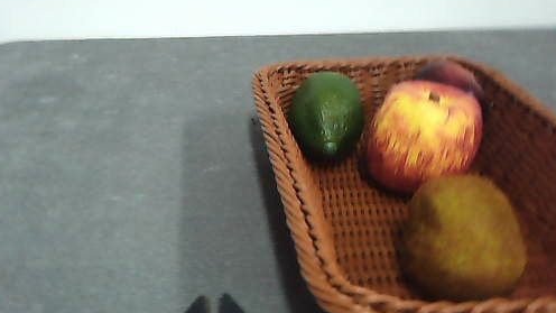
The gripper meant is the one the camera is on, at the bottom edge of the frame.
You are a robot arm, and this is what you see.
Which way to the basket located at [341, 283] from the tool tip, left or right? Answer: Right.
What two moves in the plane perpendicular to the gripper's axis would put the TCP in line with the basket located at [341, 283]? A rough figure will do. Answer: 5 cm right / 4 cm down.
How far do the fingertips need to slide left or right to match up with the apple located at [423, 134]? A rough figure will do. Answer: 13 cm right.
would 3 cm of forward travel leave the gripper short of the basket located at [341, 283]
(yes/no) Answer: Yes.
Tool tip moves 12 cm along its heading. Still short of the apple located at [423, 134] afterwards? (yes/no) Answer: Yes.
